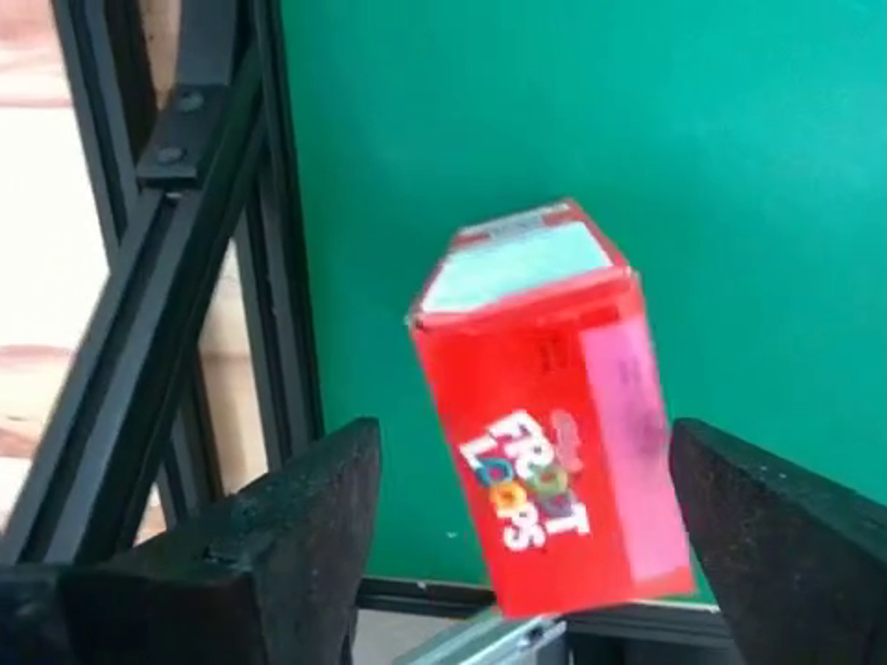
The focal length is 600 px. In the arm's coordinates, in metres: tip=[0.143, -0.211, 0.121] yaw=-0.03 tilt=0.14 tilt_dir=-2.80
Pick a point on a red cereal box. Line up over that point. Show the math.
Red cereal box: at (527, 314)
Where the gripper would land: (528, 438)
Error right in the image ≈ -0.001 m
Error up in the image ≈ 0.024 m
Image right, in the arm's axes = (cos(yaw), sin(yaw)) = (cos(-0.03), sin(-0.03)) = (1.000, -0.030)
Image up, in the arm's axes = (-sin(yaw), cos(yaw)) = (0.030, 1.000)
Move = error right * image right + error up * image up = -0.001 * (1.000, -0.030) + 0.024 * (0.030, 1.000) = (0.000, 0.024) m
New position = tip + move = (0.143, -0.211) + (0.000, 0.024) = (0.143, -0.187) m
Distance to move = sqrt(0.000^2 + 0.024^2) = 0.024 m
Already lined up (within 0.02 m)? 0.024 >= 0.02, so no
